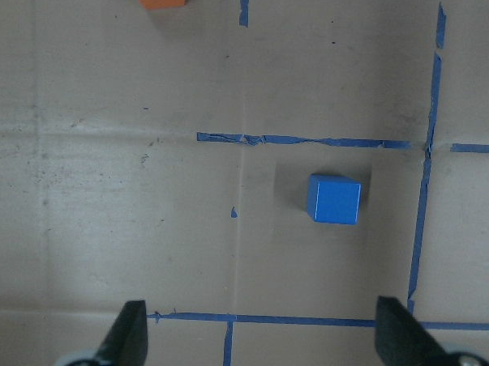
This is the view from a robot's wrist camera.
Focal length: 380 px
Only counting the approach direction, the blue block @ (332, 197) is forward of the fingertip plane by 270 mm.
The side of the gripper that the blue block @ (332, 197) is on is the right.
